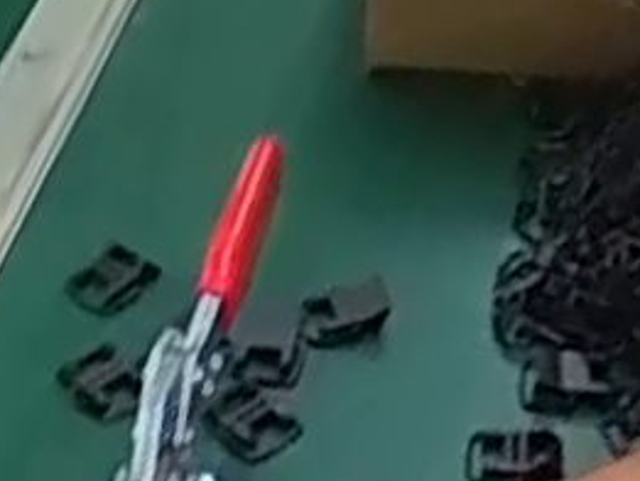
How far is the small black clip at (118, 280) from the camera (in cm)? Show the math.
Edges: (80, 308), (143, 256)
True span ≈ 3.1 cm
Apparent span = √((143 - 80)² + (308 - 256)²) = 82 px
Focal length ≈ 1750 px
Depth = focal length · true span / apparent span = 1750 · 3.1 / 82 = 66.2 cm
